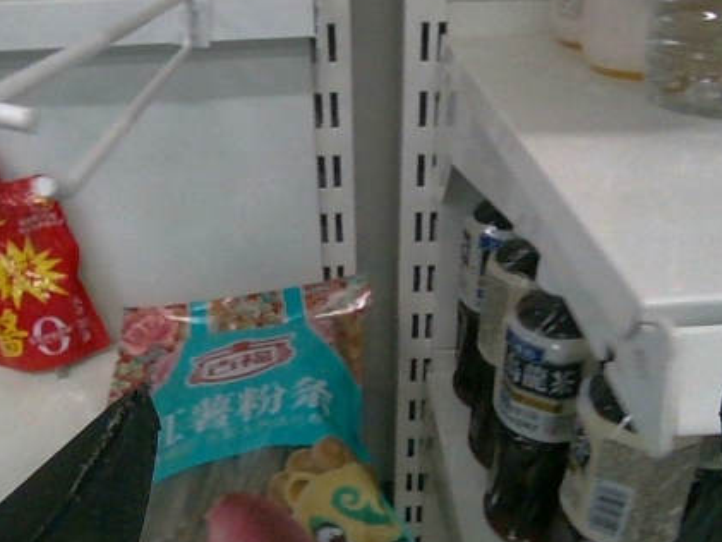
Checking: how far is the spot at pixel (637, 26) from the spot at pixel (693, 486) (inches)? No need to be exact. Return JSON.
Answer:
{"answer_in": 10}
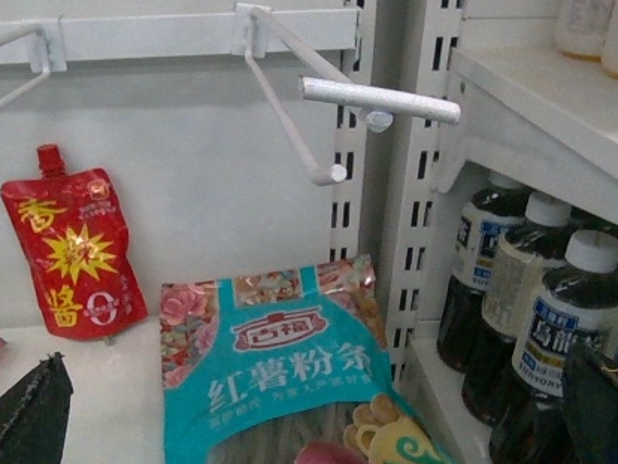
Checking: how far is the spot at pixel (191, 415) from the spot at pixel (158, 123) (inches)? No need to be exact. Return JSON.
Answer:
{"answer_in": 9}
